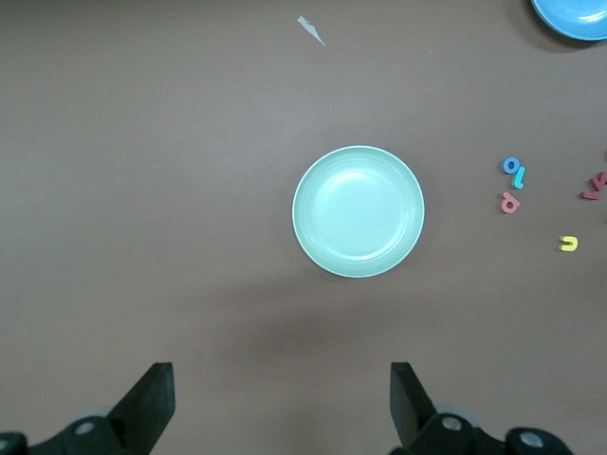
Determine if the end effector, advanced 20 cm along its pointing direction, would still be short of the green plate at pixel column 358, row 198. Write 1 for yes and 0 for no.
1
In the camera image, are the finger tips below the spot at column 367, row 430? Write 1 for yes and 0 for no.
0
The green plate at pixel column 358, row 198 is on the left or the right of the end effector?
right
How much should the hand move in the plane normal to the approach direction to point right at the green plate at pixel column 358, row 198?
right: 9.0 cm / up: 7.7 cm
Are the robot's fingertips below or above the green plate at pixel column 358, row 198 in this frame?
below
